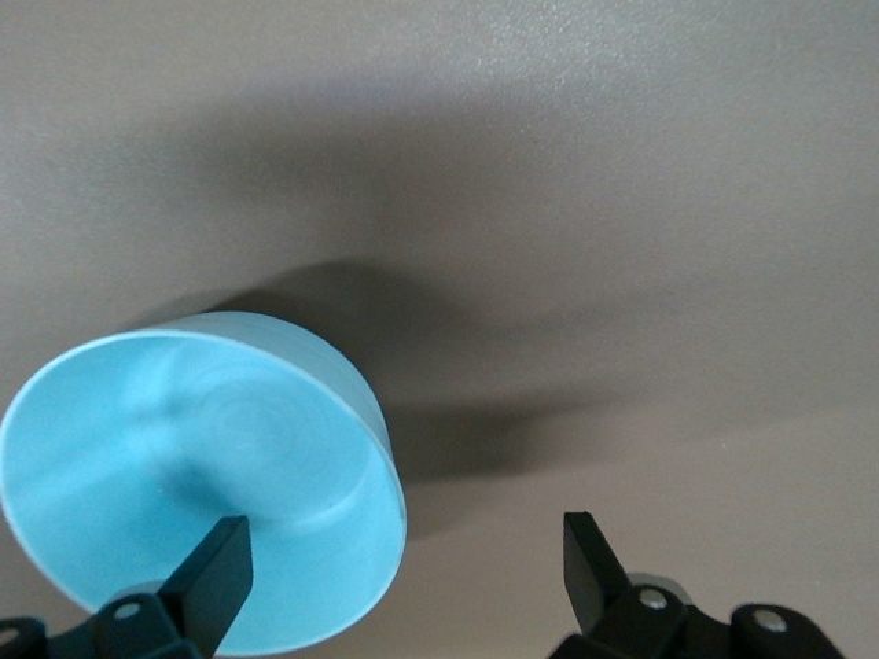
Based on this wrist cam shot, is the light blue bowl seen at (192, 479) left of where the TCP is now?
yes
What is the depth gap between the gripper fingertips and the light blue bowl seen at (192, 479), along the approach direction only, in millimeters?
45
